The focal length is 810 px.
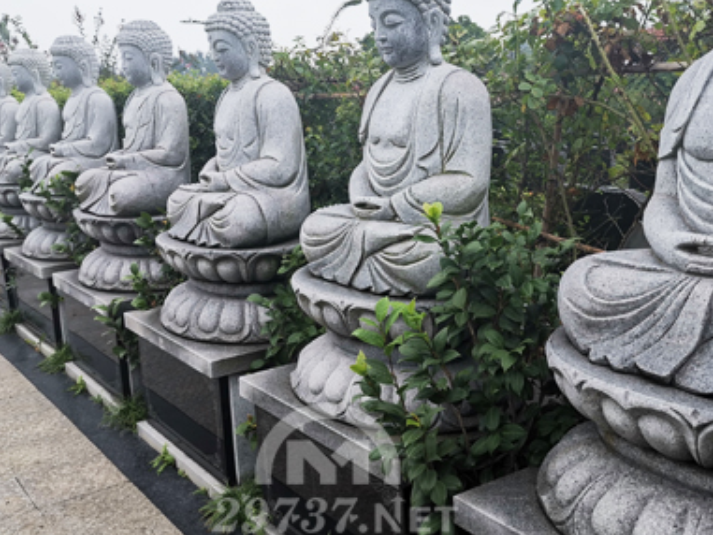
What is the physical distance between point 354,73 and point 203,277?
2550 millimetres

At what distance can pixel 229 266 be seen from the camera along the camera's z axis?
166 inches

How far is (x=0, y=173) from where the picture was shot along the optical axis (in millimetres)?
7558

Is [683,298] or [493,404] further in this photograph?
[493,404]

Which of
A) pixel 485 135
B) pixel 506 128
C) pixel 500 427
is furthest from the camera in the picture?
pixel 506 128

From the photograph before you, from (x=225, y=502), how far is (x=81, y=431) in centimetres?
154

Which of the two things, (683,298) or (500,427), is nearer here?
(683,298)

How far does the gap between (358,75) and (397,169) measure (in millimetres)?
2836

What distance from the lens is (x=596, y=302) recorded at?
2.29 metres

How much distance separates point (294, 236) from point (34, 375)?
2.84 metres

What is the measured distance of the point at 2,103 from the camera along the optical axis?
890cm

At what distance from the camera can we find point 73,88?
6.85 m

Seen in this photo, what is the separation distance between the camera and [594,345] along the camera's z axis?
2302mm

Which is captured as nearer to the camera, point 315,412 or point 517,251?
point 517,251

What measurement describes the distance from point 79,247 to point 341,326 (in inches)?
139

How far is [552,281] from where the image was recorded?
118 inches

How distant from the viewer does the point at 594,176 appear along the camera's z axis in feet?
16.6

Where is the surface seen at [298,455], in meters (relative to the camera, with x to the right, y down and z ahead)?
(-0.24, 0.80, 3.49)

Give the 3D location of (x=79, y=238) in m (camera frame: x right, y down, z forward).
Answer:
(-2.07, -0.22, 6.21)

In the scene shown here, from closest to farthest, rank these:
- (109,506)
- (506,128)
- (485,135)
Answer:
(485,135), (109,506), (506,128)

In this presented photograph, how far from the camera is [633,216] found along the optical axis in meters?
5.56

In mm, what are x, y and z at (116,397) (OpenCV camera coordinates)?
(-1544, 840, 5364)

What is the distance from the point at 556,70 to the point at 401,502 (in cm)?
275
